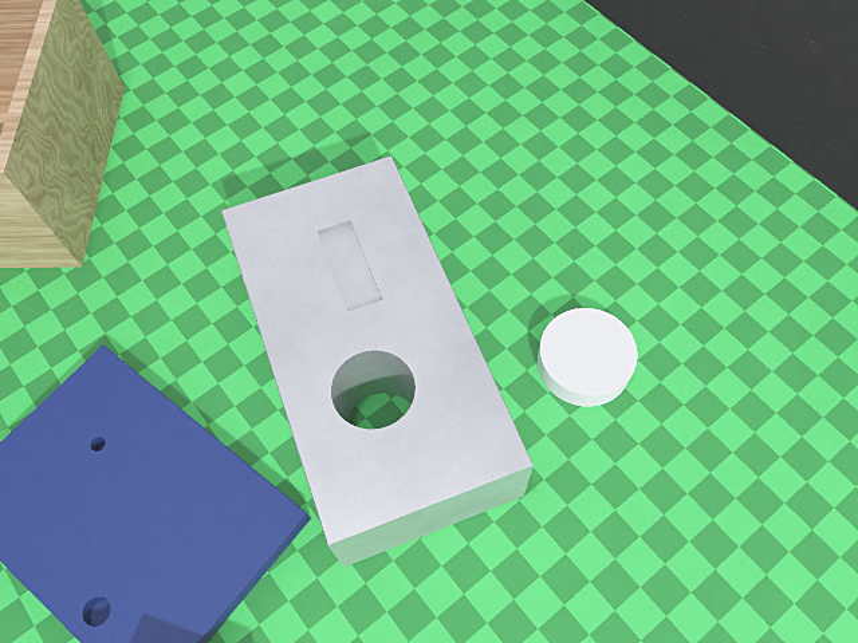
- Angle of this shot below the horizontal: 63 deg
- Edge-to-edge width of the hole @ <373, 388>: 0.038 metres
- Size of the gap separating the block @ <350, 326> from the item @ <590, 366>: 0.034 metres
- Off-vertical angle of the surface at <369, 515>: 90 deg
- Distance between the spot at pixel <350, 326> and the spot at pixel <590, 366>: 0.124 metres
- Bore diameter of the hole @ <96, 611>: 0.013 metres
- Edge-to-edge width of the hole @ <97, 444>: 0.007 metres
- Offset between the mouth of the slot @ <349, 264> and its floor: 0.004 metres
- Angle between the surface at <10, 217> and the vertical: 0 deg
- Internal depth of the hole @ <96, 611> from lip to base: 0.008 metres
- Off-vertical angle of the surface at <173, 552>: 90 deg
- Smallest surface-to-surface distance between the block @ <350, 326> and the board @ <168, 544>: 0.008 metres
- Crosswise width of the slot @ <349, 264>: 0.017 metres
